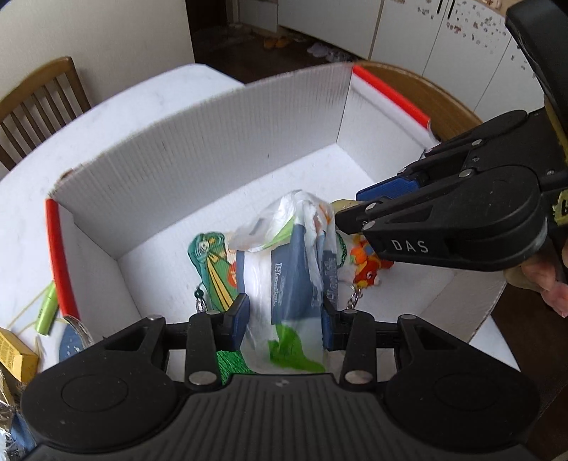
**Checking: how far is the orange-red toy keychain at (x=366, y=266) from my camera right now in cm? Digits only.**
22.0

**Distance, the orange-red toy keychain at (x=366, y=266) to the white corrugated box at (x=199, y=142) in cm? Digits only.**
17.1

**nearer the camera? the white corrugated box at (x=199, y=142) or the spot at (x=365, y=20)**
white corrugated box at (x=199, y=142)

